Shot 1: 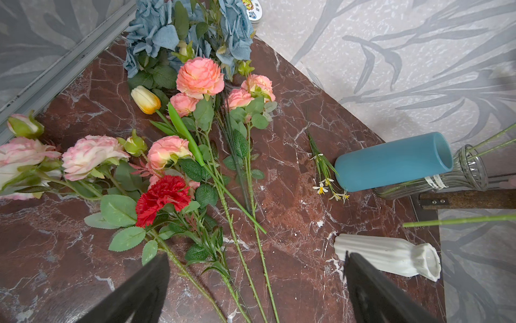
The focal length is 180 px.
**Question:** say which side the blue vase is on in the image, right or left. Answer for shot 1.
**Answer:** right

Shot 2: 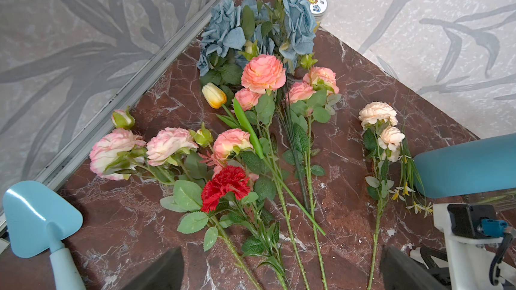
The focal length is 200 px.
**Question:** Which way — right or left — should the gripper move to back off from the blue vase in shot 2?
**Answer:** left

